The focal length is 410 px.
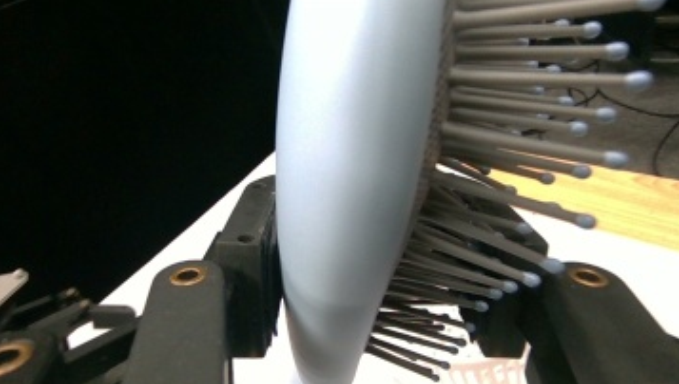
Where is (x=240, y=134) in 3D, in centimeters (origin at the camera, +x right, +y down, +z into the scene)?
(-33.6, -19.7, 139.8)

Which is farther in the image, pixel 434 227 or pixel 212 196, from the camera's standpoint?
pixel 212 196

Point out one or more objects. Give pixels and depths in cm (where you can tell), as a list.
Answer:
- bristles (520, 141)
- hairbrush (347, 160): 5.4 cm

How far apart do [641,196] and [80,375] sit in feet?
1.47

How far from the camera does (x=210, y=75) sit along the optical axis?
126.5 cm

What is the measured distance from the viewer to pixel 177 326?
0.06m

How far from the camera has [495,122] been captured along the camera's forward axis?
0.226 ft

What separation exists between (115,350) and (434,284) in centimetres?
5.9

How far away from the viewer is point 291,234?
0.212ft

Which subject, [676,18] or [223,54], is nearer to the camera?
[223,54]

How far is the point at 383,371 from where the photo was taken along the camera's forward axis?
1.056 ft

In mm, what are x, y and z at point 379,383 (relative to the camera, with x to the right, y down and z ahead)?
(31, 148, 316)

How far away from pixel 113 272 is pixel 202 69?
0.65 metres

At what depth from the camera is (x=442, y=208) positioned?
0.08m

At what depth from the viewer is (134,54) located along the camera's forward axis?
1.09m

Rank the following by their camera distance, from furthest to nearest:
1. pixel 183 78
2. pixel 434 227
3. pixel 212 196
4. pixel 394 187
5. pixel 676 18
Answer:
1. pixel 676 18
2. pixel 212 196
3. pixel 183 78
4. pixel 434 227
5. pixel 394 187

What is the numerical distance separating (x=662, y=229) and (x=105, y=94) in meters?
1.17

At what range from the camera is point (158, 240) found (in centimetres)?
124.3
